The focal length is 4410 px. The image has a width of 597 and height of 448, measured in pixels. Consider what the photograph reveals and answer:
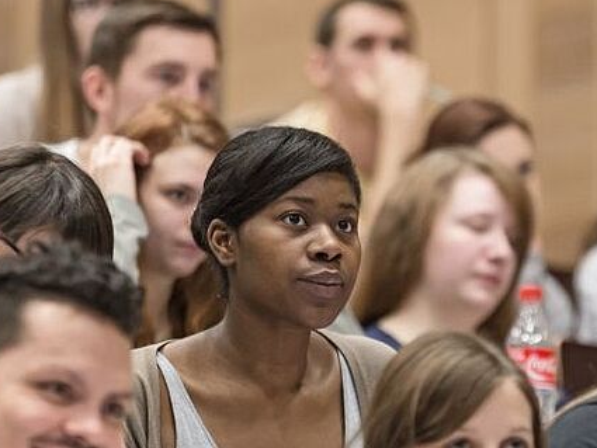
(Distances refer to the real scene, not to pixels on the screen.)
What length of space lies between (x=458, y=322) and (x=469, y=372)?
313 centimetres

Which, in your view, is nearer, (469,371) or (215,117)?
(469,371)

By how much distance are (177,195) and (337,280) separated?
59.0 inches

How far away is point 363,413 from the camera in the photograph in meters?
5.57

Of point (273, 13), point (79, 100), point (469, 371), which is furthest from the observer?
point (273, 13)

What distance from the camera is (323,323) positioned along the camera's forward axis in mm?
5511

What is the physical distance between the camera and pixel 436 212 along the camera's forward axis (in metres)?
7.77

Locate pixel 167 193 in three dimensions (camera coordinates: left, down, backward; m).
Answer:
(0.21, -0.05, -6.95)

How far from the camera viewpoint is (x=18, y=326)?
382 centimetres

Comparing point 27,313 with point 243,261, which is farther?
point 243,261

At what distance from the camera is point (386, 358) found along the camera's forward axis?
18.8 ft

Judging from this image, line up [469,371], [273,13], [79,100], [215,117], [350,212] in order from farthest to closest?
[273,13]
[79,100]
[215,117]
[350,212]
[469,371]

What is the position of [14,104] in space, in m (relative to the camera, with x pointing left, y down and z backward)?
(0.57, -0.24, -8.84)

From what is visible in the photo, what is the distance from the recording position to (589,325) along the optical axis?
30.0 feet

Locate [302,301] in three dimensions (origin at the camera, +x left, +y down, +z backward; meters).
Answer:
(-0.01, 0.10, -5.48)

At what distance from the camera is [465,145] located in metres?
8.97

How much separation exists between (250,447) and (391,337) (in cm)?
209

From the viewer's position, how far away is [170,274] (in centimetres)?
690

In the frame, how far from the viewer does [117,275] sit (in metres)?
3.92

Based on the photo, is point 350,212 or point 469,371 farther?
point 350,212

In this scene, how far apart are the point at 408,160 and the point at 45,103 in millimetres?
875

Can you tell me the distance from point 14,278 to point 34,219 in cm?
111

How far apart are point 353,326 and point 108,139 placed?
1.77 ft
